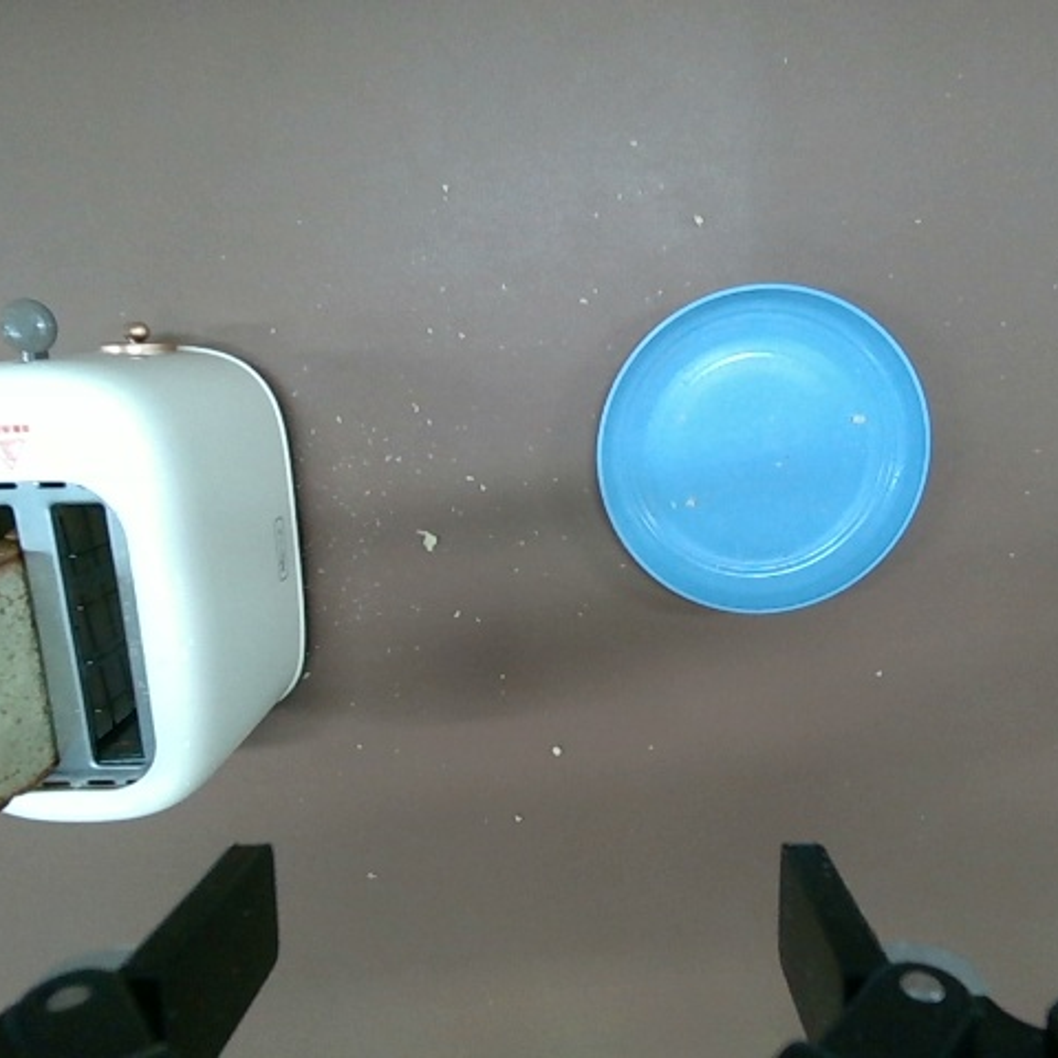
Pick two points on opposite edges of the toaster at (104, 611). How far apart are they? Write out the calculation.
Physical size: about 21.8 cm
Edges: (76, 355), (128, 816)
Size in pixels = sqrt((128 - 76)^2 + (816 - 355)^2) = 464 px
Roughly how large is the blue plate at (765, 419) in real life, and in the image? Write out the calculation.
Physical size: about 19.8 cm
Edges: (598, 448), (929, 448)
Size in pixels = 929 - 598 = 331 px
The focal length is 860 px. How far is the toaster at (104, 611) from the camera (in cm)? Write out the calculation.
Depth = focal length * physical size / size in pixels = 860 * 21.8 / 464 = 40.4 cm
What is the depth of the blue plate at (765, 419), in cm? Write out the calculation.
Depth = focal length * physical size / size in pixels = 860 * 19.8 / 331 = 51.4 cm
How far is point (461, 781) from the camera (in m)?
0.586
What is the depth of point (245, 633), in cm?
45.0
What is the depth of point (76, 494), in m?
0.376
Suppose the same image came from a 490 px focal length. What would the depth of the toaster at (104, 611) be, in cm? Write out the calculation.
Depth = focal length * physical size / size in pixels = 490 * 21.8 / 464 = 23.0 cm
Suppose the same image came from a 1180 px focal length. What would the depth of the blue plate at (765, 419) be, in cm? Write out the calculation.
Depth = focal length * physical size / size in pixels = 1180 * 19.8 / 331 = 70.6 cm
